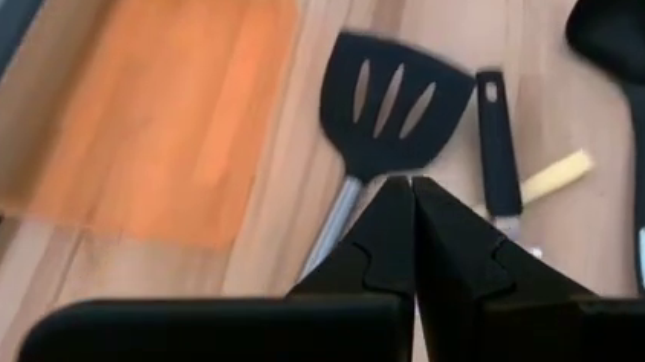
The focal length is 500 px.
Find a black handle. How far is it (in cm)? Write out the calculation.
Pixel: (500, 168)
Opposite edges: (488, 70), (504, 216)
Apparent size = sqrt((504 - 488)^2 + (216 - 70)^2) = 147 px
Actual size: about 11.7 cm
Depth = focal length * actual size / apparent size = 500 * 11.7 / 147 = 39.8 cm
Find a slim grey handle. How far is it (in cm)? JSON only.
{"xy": [337, 220], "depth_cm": 36.7}
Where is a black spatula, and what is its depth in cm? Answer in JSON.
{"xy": [387, 127], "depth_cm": 40.0}
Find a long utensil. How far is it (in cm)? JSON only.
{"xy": [618, 26], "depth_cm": 42.1}
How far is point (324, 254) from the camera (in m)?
0.35
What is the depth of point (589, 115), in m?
0.42
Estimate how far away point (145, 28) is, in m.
0.46
